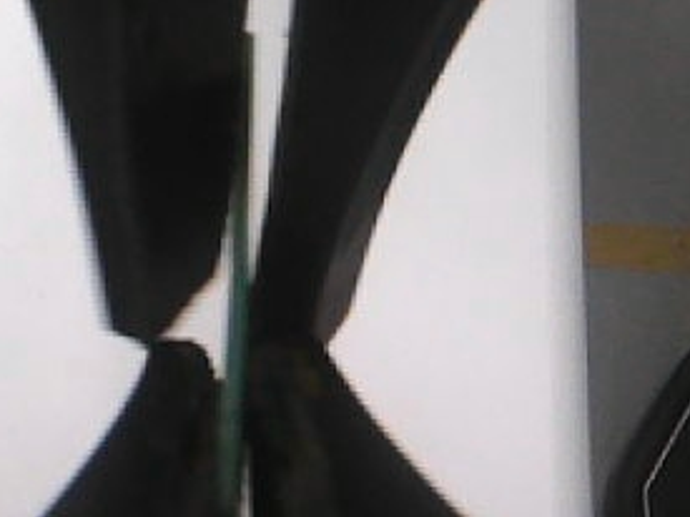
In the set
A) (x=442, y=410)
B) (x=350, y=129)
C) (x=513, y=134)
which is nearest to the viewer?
(x=350, y=129)

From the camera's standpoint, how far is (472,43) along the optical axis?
32.8cm

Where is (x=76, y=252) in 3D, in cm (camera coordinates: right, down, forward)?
(-6.9, -0.1, 31.4)

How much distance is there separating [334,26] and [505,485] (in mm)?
197

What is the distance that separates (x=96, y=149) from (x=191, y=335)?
18.6 centimetres

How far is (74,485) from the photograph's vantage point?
9.6cm

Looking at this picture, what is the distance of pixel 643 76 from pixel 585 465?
981mm

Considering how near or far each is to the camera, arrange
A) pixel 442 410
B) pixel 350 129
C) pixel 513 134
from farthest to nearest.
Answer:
pixel 513 134
pixel 442 410
pixel 350 129

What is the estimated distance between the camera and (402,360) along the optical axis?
29.7 centimetres

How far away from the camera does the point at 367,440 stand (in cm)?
10.2

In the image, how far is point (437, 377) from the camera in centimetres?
29.5

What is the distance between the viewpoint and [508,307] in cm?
30.0

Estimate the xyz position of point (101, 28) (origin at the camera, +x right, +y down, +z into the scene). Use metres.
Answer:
(-0.022, -0.021, 0.108)

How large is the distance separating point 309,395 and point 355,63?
0.096 feet

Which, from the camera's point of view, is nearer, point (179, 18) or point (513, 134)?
point (179, 18)

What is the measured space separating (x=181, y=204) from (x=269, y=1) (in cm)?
22.8

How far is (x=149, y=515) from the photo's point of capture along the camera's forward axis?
0.090 metres

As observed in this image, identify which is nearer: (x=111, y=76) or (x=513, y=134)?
(x=111, y=76)

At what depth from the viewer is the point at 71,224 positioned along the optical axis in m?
0.317

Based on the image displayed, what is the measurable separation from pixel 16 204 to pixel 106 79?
219mm

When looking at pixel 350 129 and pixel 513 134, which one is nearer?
pixel 350 129

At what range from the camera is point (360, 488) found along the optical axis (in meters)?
0.093

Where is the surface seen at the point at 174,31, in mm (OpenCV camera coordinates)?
(-16, -22, 115)
